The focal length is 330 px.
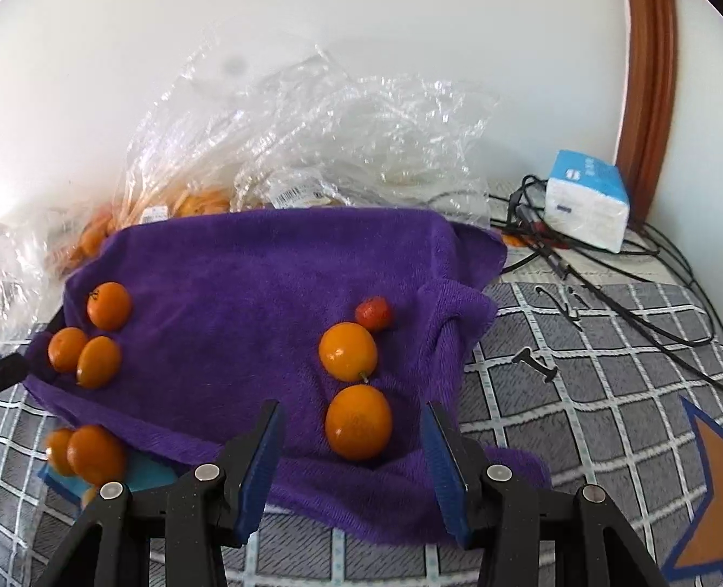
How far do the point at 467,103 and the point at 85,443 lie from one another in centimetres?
40.9

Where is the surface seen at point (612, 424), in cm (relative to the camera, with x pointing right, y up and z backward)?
(14.8, -7.2, -14.3)

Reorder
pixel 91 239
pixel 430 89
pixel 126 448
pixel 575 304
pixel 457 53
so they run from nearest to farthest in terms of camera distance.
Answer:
1. pixel 126 448
2. pixel 575 304
3. pixel 430 89
4. pixel 457 53
5. pixel 91 239

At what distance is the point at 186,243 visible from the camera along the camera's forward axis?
0.290 metres

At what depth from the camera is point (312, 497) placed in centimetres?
11.8

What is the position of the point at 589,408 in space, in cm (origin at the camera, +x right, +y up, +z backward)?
(13.5, -6.3, -15.4)

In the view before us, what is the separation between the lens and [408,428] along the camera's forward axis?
0.157m

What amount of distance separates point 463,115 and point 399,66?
10.7 cm

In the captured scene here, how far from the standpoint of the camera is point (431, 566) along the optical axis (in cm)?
10.9

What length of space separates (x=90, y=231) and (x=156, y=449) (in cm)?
36.7

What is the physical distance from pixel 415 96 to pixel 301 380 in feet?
0.841

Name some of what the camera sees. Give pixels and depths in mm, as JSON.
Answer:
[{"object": "smooth glossy orange fruit", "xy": [347, 351], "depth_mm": 171}, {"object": "small red fruit", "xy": [373, 314], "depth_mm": 197}, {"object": "round mandarin", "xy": [358, 429], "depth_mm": 138}, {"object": "purple towel", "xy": [249, 280], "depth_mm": 258}, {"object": "white-and-blue box", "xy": [587, 204], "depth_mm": 257}]

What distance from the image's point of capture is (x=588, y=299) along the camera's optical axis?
0.223m

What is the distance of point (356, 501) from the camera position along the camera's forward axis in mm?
112

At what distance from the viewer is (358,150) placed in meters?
0.323

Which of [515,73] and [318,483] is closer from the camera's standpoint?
[318,483]

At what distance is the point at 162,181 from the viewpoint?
0.339 m
